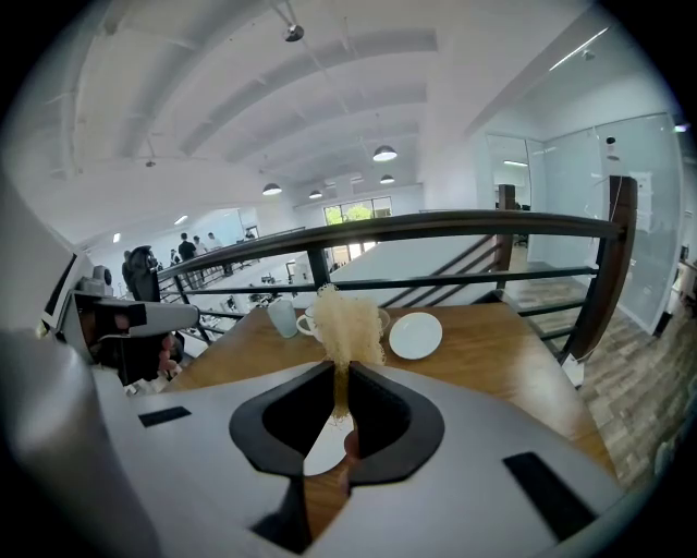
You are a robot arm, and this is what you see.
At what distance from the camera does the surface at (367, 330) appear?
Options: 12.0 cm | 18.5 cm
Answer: 12.0 cm
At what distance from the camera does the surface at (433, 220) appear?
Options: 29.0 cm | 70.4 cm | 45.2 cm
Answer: 45.2 cm
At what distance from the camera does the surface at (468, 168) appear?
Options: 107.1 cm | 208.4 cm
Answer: 208.4 cm
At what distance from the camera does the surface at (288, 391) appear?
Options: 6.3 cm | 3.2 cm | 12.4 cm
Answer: 6.3 cm
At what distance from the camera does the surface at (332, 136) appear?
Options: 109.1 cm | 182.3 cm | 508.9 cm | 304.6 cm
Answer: 304.6 cm
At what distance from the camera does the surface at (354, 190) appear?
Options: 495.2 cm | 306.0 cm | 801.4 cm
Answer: 495.2 cm
